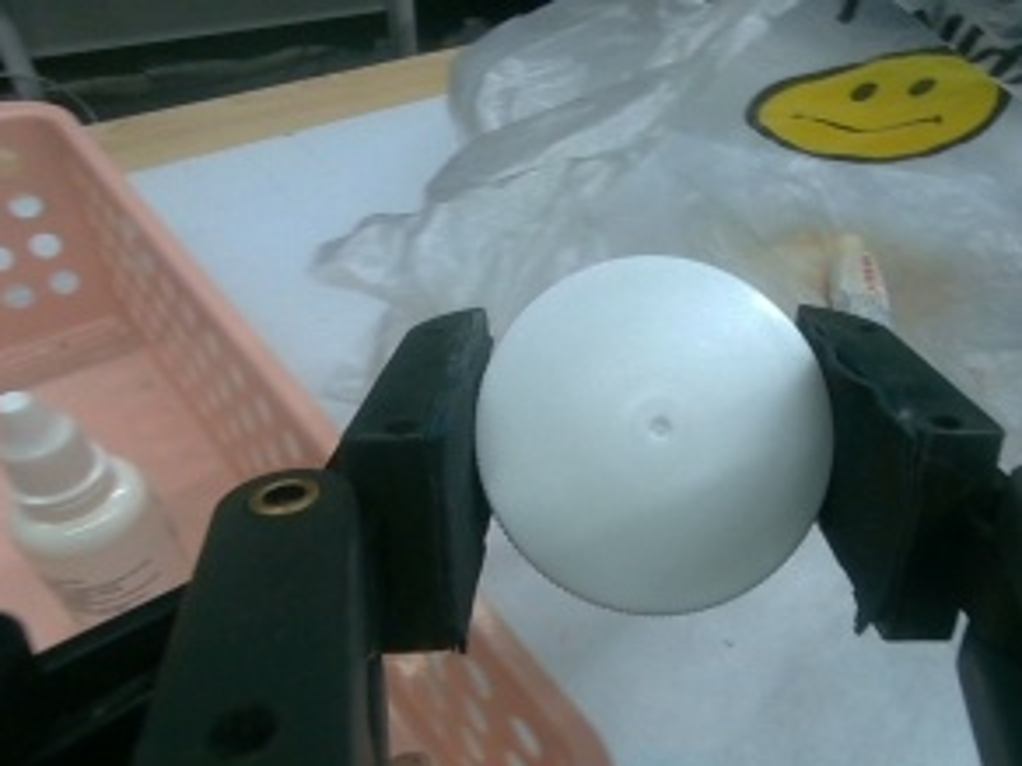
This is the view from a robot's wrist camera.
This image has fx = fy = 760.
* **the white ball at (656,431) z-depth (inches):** 3.0
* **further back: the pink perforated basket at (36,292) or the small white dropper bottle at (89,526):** pink perforated basket
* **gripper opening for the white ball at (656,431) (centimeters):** 3.7
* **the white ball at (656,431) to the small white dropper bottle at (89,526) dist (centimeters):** 16.3
